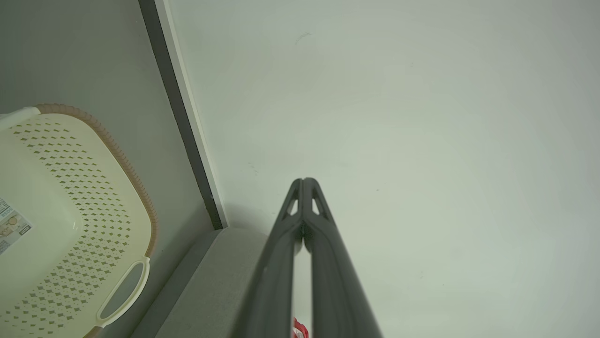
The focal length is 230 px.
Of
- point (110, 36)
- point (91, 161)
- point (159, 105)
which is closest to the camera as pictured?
point (91, 161)

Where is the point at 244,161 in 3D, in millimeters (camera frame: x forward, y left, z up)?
(699, 170, 55)

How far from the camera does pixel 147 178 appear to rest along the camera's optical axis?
1.884 ft

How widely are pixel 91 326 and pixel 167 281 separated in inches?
13.44

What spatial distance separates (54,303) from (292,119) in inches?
21.65

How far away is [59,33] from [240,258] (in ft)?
1.927

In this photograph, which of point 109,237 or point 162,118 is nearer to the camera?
point 109,237

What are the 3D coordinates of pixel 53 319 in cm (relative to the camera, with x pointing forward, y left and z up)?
(27.8, 33.1, -18.7)

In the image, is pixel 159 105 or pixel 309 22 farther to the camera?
pixel 159 105

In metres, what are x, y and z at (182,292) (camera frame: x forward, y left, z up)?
(0.547, 0.290, -0.275)

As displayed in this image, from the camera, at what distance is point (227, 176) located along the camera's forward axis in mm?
746

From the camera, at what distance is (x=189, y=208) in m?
0.753

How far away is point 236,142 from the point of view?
2.172 ft

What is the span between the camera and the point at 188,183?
2.439 feet

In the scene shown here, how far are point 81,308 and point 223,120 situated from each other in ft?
1.573

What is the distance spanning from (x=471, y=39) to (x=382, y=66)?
161 mm

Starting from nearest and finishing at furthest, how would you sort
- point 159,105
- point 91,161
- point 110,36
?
point 91,161, point 110,36, point 159,105

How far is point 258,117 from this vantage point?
60.0 cm

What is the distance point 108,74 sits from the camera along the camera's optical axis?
0.438m

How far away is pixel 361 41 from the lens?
0.456 meters

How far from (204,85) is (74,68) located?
245mm

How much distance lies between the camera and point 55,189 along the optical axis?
0.369 m

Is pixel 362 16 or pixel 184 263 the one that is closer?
pixel 362 16
